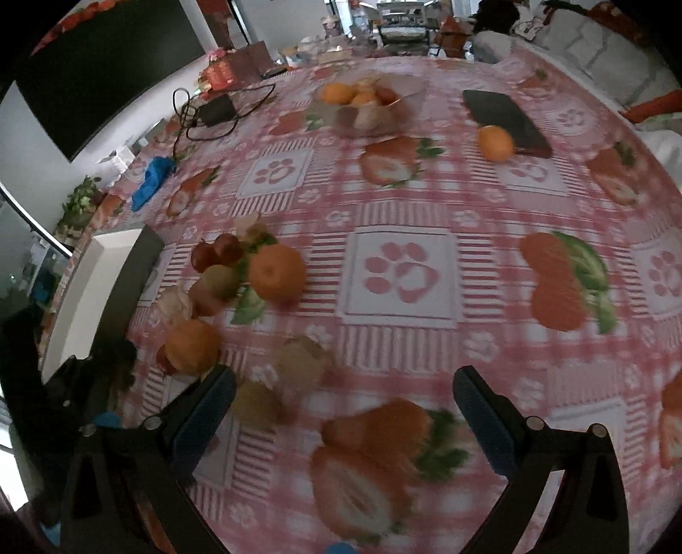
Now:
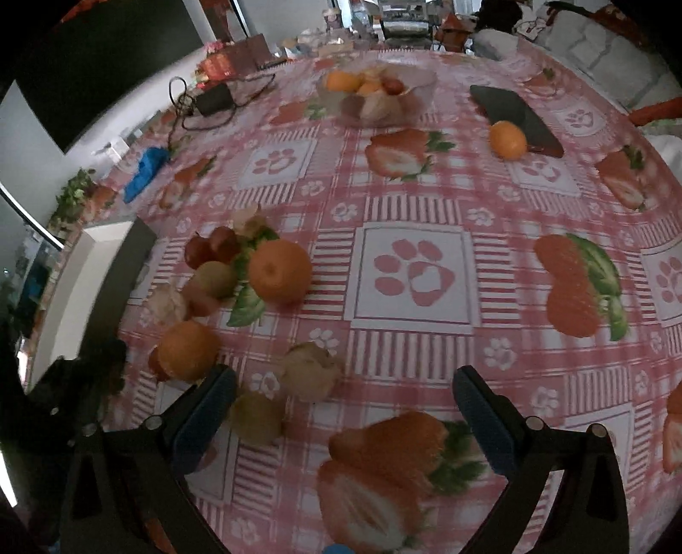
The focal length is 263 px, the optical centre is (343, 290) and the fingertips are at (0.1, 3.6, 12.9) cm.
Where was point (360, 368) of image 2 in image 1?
[350, 360]
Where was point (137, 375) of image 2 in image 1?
[146, 371]
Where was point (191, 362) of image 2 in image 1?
[194, 360]
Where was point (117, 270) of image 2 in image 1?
[126, 275]
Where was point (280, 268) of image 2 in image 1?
[278, 270]
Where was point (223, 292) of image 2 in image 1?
[226, 293]
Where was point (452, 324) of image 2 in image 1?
[436, 320]
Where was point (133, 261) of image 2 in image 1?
[141, 266]
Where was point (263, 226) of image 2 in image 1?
[263, 233]
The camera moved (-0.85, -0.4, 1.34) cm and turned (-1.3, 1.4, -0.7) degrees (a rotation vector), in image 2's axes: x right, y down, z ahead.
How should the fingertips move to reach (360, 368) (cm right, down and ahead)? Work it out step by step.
In image 1: (350, 360)
Lens distortion: small
Corrected for the turn = (350, 360) rotated by (1.3, -1.4, 0.7) degrees = (343, 354)
Disparity in x = 343 - 360 = -17 px
Pixels from centre = 343 - 343 = 0 px
Depth = (focal length × move right - pixels from centre × move ahead) / disparity = (263 × (-0.85) - 0 × 1.34) / (-17) = (-223.55 - 0) / (-17) = -223.55 / (-17) = 13.2 cm
Right of the camera = (x - centre x) × depth / focal length = (360 - 343) × 13.2 / 263 = 0.9 cm
Down from the camera = (y - centre y) × depth / focal length = (368 - 290) × 13.2 / 263 = 3.9 cm
From the fingertips = (right, down, depth) - fingertips = (0.9, 3.9, 13.2) - (0.1, 3.6, 12.9) = (0.8, 0.3, 0.3) cm
Between the fingers? yes
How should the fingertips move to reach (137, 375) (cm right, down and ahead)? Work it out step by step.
In image 1: (146, 371)
Lens distortion: too large to triangulate
Depth ≈ 15.2 cm
Right of the camera ≈ -16.3 cm
Down from the camera ≈ 6.7 cm
From the fingertips = (right, down, depth) - fingertips = (-16.3, 6.7, 15.2) - (0.1, 3.6, 12.9) = (-16.4, 3.1, 2.3) cm
Between the fingers? no
